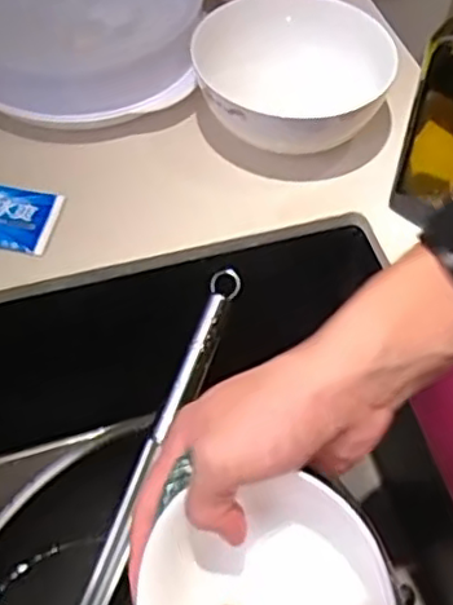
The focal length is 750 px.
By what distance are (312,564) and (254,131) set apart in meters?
0.28

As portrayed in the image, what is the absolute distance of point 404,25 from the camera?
1094 millimetres

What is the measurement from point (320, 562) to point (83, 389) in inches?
13.05

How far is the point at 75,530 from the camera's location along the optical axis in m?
0.61

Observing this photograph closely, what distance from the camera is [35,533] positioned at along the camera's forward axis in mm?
596

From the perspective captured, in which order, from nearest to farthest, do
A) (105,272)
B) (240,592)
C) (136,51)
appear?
(240,592) < (105,272) < (136,51)

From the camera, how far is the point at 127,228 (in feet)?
1.79

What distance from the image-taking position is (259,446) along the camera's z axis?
0.34 m

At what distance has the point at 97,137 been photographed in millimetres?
587

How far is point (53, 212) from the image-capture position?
54.1 cm

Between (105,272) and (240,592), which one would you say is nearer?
(240,592)

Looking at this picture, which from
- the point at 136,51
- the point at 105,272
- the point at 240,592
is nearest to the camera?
the point at 240,592

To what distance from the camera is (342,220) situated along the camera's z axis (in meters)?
0.55

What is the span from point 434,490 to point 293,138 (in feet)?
0.95

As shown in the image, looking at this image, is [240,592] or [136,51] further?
[136,51]

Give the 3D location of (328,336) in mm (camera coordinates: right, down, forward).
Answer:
(47, 15, 354)

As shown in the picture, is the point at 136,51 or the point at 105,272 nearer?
the point at 105,272

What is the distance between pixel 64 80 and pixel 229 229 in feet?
0.54

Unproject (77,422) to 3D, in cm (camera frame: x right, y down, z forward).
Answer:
(-12.9, 9.9, 69.1)

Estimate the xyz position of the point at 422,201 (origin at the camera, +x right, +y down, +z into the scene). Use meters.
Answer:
(0.144, -0.075, 0.538)

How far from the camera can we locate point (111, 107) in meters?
0.56

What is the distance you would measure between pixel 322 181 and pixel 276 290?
9.0 centimetres

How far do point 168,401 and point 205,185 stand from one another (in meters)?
0.16
